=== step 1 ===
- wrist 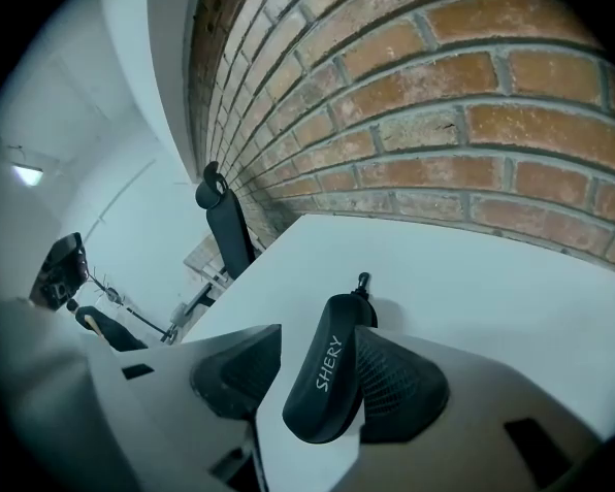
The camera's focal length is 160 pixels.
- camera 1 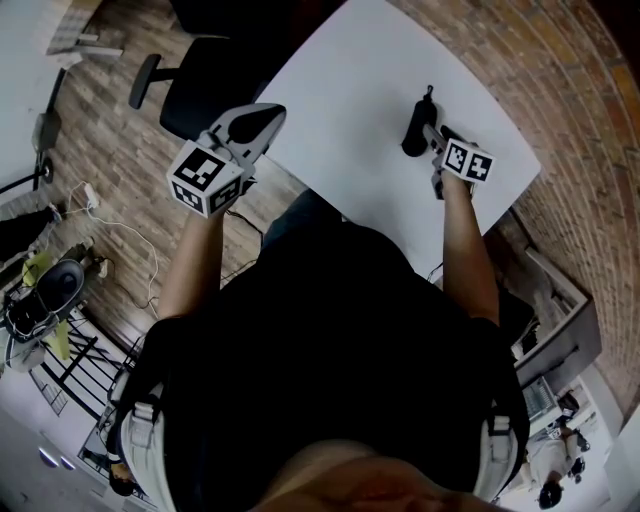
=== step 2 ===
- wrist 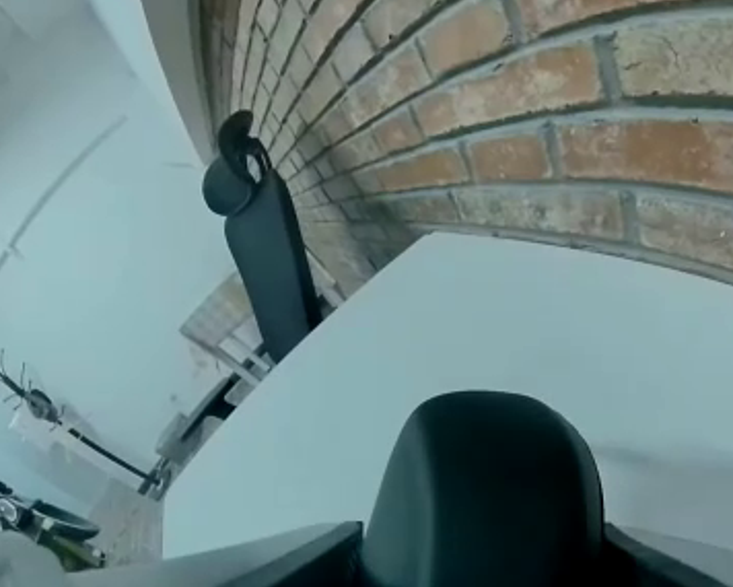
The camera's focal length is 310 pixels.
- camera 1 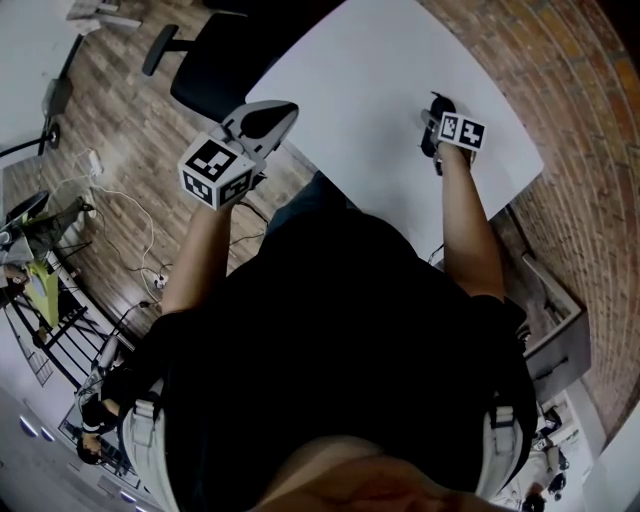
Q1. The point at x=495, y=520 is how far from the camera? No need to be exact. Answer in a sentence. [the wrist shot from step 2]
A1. Seen from the camera, the point at x=495, y=520 lies at a depth of 6 centimetres.

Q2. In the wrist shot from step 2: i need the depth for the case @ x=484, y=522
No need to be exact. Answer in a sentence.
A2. The distance between the lens and the case @ x=484, y=522 is 7 centimetres.

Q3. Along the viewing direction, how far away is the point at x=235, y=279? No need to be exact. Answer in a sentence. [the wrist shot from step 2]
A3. The point at x=235, y=279 appears at a camera distance of 179 centimetres.

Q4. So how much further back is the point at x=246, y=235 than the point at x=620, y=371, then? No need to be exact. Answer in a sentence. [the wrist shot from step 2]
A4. The point at x=246, y=235 sits deeper in the scene than the point at x=620, y=371, by 65 centimetres.

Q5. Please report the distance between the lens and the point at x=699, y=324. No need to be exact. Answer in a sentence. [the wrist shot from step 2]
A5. Along the camera's viewing axis, the point at x=699, y=324 is 13 centimetres out.

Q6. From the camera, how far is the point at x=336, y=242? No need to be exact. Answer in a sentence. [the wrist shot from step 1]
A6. The point at x=336, y=242 appears at a camera distance of 34 centimetres.

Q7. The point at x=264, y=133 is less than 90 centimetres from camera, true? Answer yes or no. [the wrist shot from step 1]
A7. Yes

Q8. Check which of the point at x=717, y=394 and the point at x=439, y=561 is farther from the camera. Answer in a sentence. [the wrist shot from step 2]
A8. In terms of distance to the camera, between the point at x=717, y=394 and the point at x=439, y=561 the larger belongs to the point at x=717, y=394.

